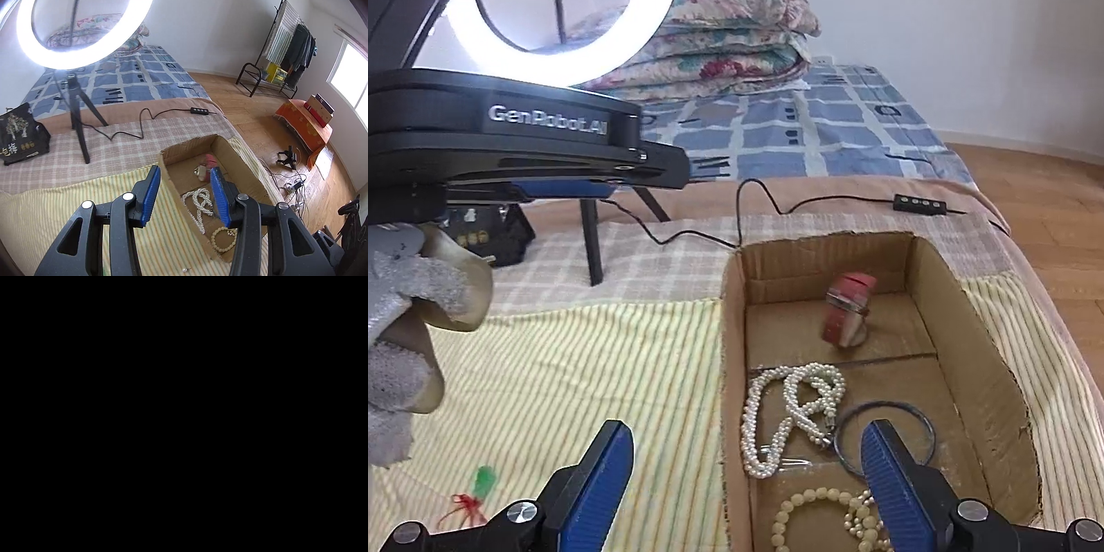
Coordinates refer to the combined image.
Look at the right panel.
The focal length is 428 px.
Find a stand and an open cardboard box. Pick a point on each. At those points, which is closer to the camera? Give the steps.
Stand: at (845, 306), depth ≈ 30.0 cm
Open cardboard box: at (977, 331), depth ≈ 26.2 cm
Comparison: 26.2 < 30.0
Closer to the camera: open cardboard box
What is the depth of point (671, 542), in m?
0.236
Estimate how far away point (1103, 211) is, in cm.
108.5
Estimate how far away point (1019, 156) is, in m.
1.403
